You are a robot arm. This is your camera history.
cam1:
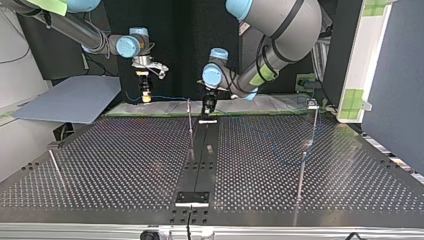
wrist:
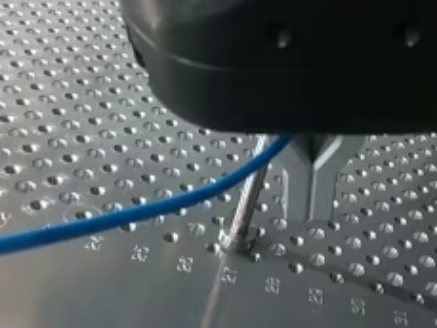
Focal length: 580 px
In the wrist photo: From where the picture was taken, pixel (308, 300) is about 9.9 inches away.
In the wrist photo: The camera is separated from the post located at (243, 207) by 10.3 inches.
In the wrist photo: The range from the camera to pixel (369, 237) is 12.0 inches.
